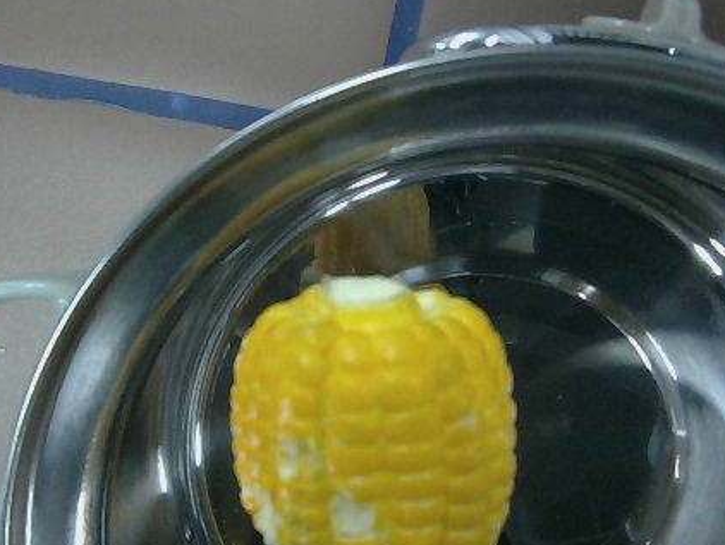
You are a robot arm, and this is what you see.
[request] How far from the camera would you say the point at x=261, y=435 is?
[reply] 0.136m.
[request] Okay, the point at x=514, y=36 versus the point at x=131, y=81: which one's closer to the camera?
[reply] The point at x=514, y=36.
[request] Guess how far the point at x=21, y=430 is from the lens.
[reply] 0.178m.
